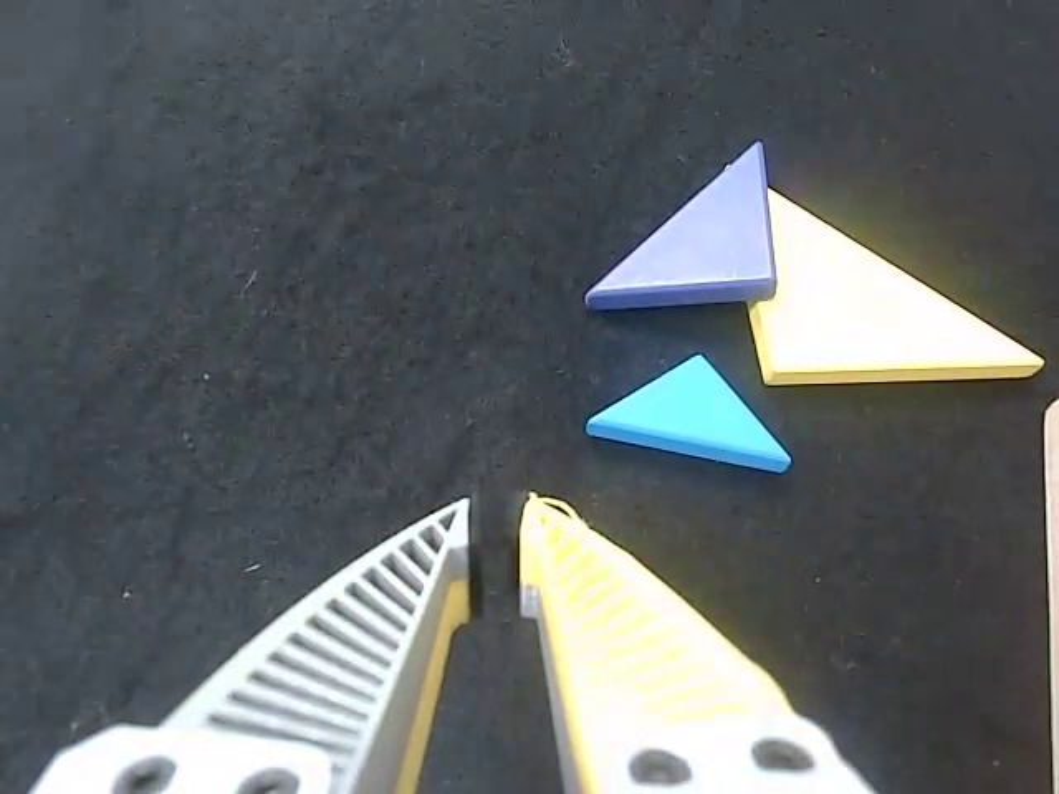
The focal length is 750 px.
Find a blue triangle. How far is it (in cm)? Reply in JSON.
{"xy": [685, 412], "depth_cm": 18.1}
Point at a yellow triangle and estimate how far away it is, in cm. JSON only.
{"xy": [848, 318], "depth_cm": 19.3}
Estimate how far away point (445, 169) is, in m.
0.227
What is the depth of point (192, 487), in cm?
18.3
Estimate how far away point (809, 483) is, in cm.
18.2
